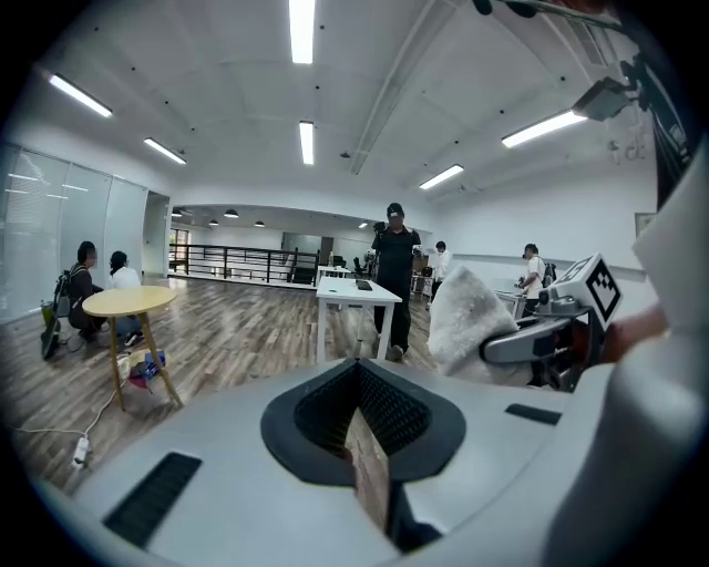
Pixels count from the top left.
Taking pixel 355,333 as the closer one, how much farther is pixel 394,176?
=> 1.8 metres
Taking pixel 499,206 as the closer one, how much farther is pixel 437,228?
=> 2.1 metres
Taking pixel 410,337 as the closer one, how much farther is pixel 238,300?
=> 0.5 metres
depth from camera for pixel 228,241
=> 5.0 metres
How long would a straight line from pixel 499,206 to pixel 410,337 be?
=> 3.4 metres
